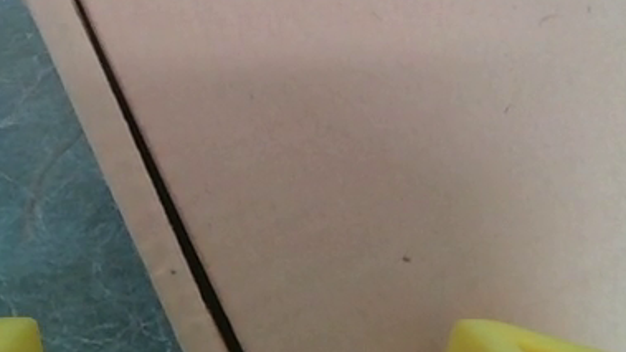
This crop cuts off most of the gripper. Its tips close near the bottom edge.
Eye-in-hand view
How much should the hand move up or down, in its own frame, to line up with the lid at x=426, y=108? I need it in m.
0.030 m up.

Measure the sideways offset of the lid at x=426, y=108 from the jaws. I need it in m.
0.027 m to the right.

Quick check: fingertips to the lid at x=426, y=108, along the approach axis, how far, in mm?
19 mm.

